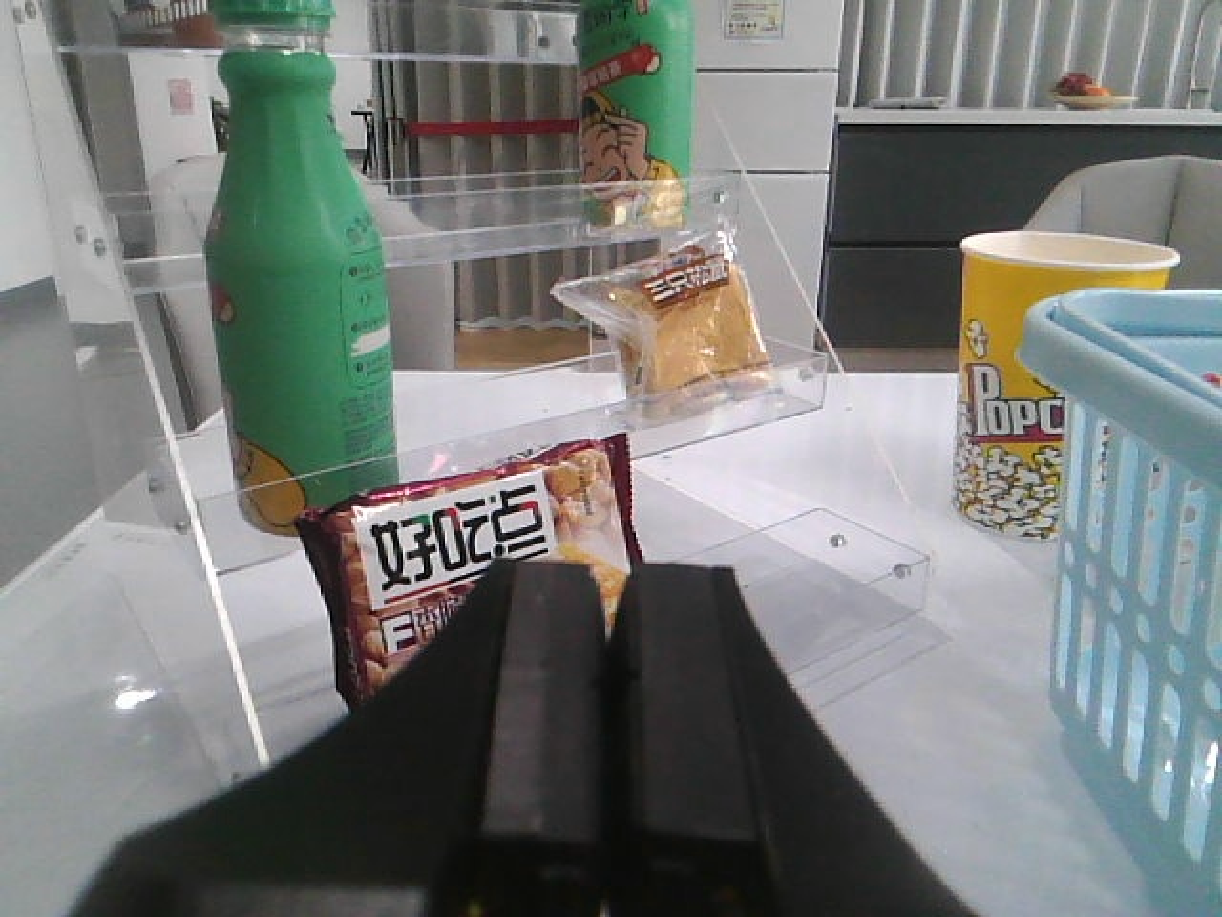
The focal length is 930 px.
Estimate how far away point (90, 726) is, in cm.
41.9
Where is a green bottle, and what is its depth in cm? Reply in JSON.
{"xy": [296, 289], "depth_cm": 34.2}
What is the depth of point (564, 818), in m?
0.072
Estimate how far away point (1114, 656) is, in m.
0.359
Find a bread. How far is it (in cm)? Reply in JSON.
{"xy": [692, 329], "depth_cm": 48.9}
